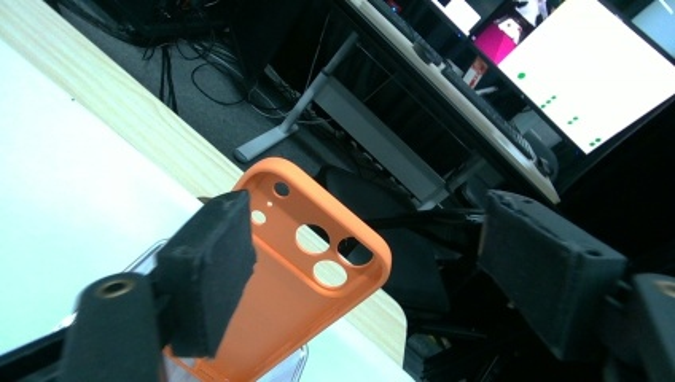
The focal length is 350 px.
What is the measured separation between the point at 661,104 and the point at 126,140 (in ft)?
4.91

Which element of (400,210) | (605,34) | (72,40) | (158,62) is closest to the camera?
(72,40)

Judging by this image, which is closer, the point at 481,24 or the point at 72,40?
the point at 72,40

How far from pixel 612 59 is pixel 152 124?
1.40 meters

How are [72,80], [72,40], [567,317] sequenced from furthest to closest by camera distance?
[72,40], [72,80], [567,317]

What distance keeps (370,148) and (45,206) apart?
149.1 cm

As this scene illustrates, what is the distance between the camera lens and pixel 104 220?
242mm

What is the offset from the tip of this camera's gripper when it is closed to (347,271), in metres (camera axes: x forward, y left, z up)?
(0.049, 0.004, -0.031)

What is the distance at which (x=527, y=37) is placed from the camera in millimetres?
1222

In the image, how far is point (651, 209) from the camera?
3.077ft

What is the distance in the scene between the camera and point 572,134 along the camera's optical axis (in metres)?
1.24

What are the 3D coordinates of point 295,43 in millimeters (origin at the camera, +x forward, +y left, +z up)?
(1620, 195, 688)

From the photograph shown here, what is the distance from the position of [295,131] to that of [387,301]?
1473 mm

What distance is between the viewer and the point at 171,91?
4.538 ft

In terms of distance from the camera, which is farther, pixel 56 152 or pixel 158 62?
pixel 158 62

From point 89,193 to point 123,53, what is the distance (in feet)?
4.66

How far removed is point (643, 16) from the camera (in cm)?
147.8

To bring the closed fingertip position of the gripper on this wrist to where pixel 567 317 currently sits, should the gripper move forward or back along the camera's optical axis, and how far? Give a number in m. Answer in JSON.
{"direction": "back", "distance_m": 0.044}

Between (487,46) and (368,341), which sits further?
(487,46)

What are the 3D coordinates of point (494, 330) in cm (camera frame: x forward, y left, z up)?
(117.9, -54.0, -48.1)

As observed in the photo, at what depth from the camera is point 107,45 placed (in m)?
1.34

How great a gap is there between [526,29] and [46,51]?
1.37 m

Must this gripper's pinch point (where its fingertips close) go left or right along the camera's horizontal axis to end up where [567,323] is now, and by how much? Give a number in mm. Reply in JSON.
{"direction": "right", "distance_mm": 37}

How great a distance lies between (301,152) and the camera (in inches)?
69.40

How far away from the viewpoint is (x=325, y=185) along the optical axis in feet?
2.93

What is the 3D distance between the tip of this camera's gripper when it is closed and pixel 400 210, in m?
0.95

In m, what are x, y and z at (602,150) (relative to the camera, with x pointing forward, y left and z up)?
(1.214, -0.941, 0.141)
